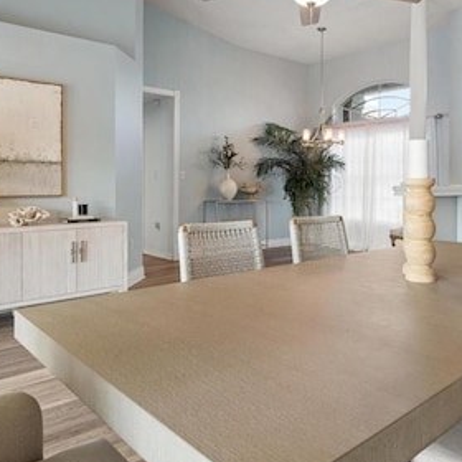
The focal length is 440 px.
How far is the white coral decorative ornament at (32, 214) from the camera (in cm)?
343.4
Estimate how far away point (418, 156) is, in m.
1.46
